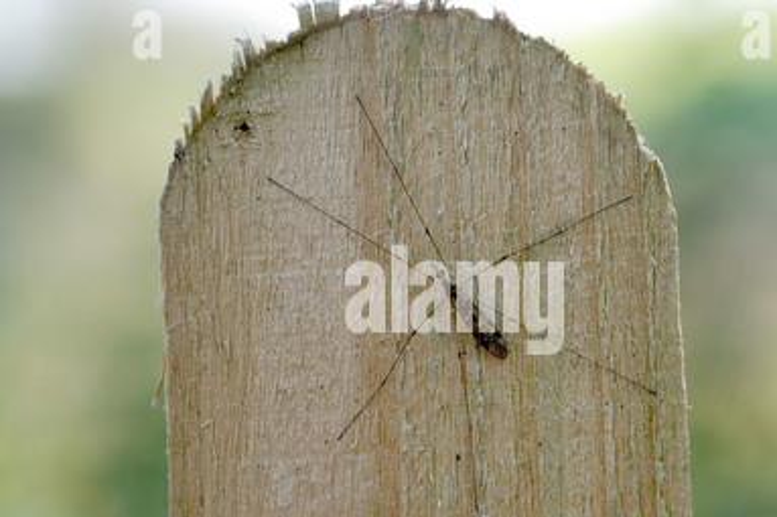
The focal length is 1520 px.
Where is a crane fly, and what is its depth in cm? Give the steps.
Location: (445, 274)
Endpoints: (266, 177), (656, 392)
Apparent size = √((656 - 266)² + (392 - 177)²) = 445 px
True size ≈ 6.2 cm
Distance = focal length × true size / apparent size = 1520 × 6.2 / 445 = 21.2 cm
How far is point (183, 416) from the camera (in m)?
0.213
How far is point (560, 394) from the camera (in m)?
0.215
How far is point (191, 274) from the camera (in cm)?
21.2
